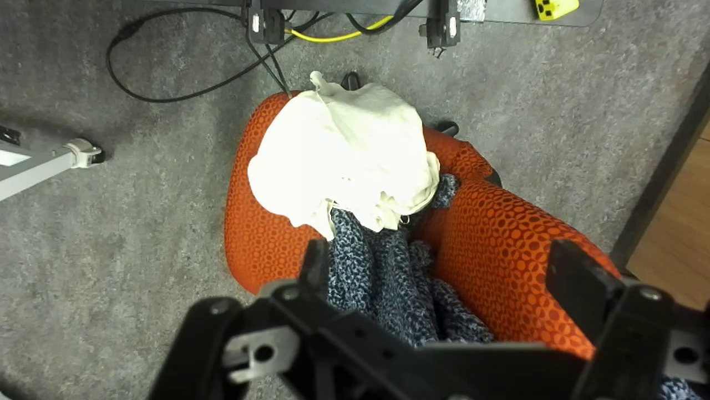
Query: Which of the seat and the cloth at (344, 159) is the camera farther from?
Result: That's the cloth.
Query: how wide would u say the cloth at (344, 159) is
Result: Approximately 343 mm.
